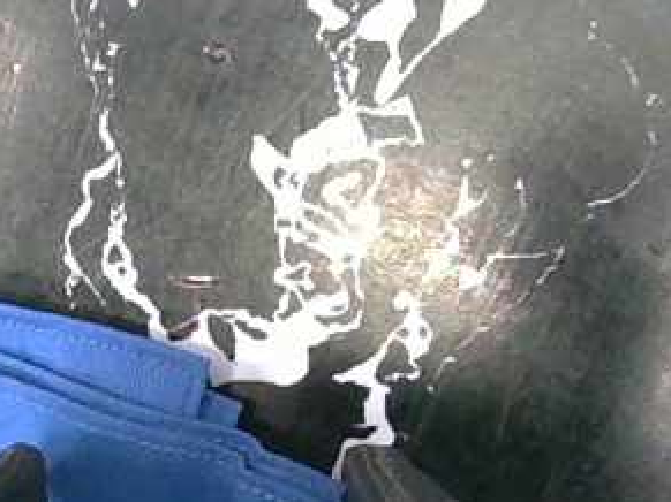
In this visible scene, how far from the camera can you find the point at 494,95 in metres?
0.148

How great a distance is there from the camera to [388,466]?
5.03 inches

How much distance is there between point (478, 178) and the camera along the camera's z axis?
14.8 centimetres

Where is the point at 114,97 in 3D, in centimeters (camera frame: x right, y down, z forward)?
(-3.9, -2.7, 16.1)

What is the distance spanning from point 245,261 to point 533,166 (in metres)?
0.049

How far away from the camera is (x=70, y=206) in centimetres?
16.3

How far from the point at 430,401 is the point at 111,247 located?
0.062 metres

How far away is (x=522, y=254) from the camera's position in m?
0.146

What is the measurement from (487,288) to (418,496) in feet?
0.145

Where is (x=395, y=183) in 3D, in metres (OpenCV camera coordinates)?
(0.009, -0.011, 0.151)

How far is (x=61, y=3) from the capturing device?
16.3 centimetres

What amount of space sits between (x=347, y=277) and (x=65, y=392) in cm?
5.2

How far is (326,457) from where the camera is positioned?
0.153m

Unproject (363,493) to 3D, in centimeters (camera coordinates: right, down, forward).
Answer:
(0.4, 3.4, 12.5)

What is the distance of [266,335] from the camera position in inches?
6.12

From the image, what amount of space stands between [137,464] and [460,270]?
0.062 metres

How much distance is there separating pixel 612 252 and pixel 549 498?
0.040m

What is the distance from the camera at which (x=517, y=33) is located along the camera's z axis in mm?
147
